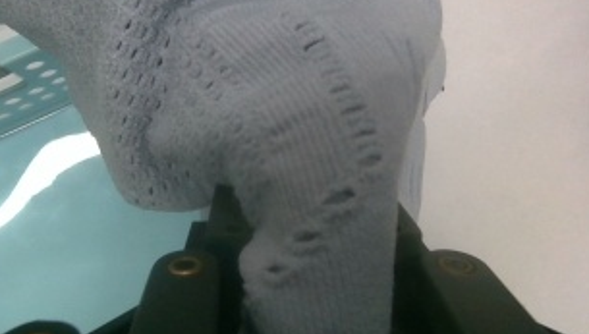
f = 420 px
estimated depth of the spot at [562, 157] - 0.35 meters
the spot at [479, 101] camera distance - 0.33 meters
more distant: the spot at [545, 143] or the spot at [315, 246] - the spot at [545, 143]
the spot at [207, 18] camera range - 0.08 meters
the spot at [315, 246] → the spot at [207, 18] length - 0.05 meters
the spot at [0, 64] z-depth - 0.19 meters
